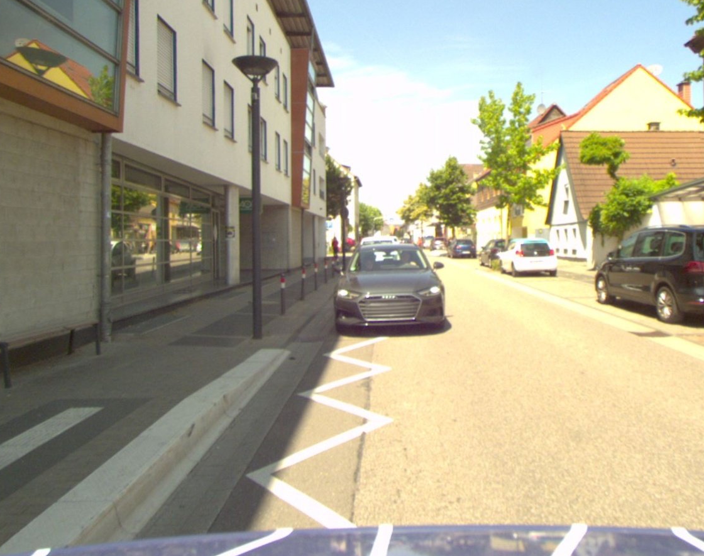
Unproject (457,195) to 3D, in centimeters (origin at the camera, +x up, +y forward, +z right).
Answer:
(637, 4295, 826)

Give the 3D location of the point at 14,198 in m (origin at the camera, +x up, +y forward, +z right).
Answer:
(0.91, 6.70, -3.80)

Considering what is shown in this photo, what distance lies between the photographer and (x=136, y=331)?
10.2 m

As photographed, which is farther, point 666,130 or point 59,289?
point 666,130

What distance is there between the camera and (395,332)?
9.89 meters

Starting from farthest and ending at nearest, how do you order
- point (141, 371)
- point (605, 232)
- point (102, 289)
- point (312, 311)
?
1. point (605, 232)
2. point (312, 311)
3. point (102, 289)
4. point (141, 371)

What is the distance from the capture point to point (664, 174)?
86.1 feet

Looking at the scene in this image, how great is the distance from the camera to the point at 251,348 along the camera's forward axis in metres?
8.95

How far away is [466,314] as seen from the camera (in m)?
11.6

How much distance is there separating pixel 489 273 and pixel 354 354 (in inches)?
650

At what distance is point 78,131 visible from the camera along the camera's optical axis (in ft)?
24.7

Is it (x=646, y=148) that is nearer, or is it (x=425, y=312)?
(x=425, y=312)

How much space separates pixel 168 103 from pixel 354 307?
5859 mm

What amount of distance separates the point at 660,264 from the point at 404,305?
477 cm

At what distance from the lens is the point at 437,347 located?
8362 millimetres

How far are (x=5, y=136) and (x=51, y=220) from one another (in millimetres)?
1255

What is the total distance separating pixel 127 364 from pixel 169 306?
14.9 feet

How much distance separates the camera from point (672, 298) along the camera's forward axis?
934cm

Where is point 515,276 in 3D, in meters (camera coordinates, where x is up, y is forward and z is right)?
(0.07, 21.27, 6.23)

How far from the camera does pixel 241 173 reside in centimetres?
1656

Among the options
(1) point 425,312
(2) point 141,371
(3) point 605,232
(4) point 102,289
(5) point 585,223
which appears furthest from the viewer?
(5) point 585,223

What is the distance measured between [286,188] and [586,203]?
45.1 feet

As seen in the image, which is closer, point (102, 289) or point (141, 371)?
point (141, 371)
